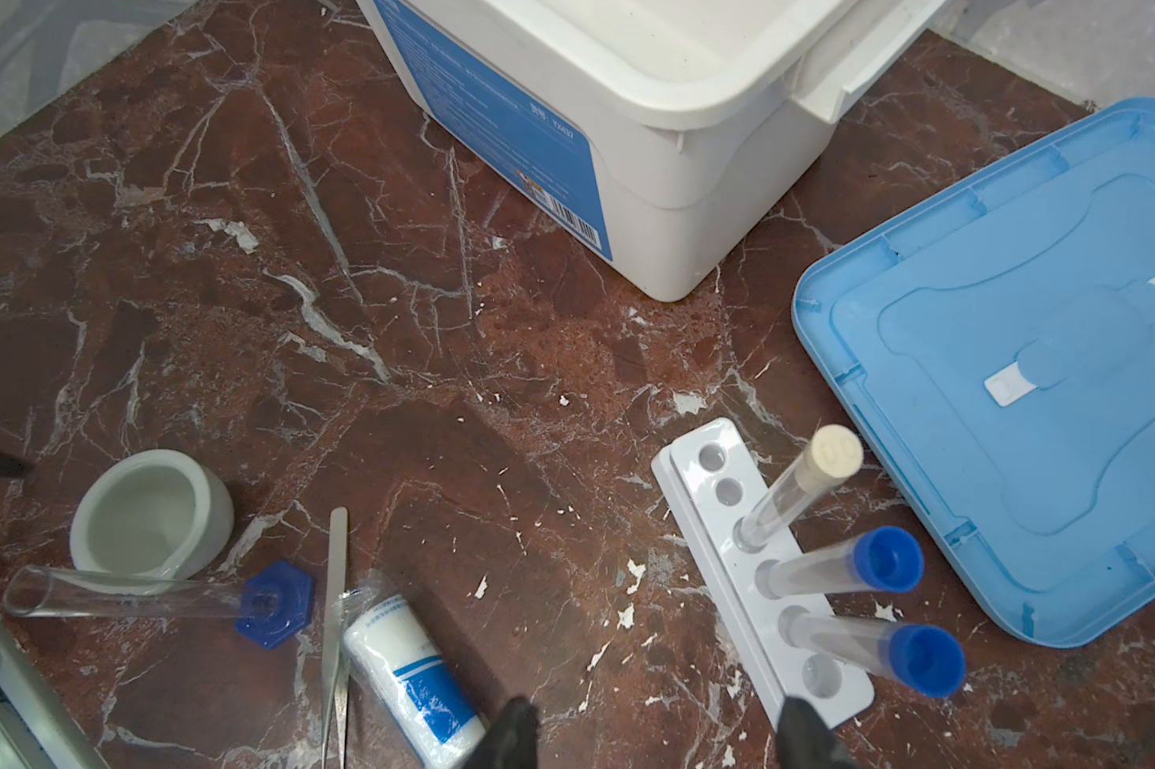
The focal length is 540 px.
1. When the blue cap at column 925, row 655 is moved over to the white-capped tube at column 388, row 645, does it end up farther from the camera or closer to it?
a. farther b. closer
a.
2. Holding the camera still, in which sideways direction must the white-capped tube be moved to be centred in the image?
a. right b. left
a.
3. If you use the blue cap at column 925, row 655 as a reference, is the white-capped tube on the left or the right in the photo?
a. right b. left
b.
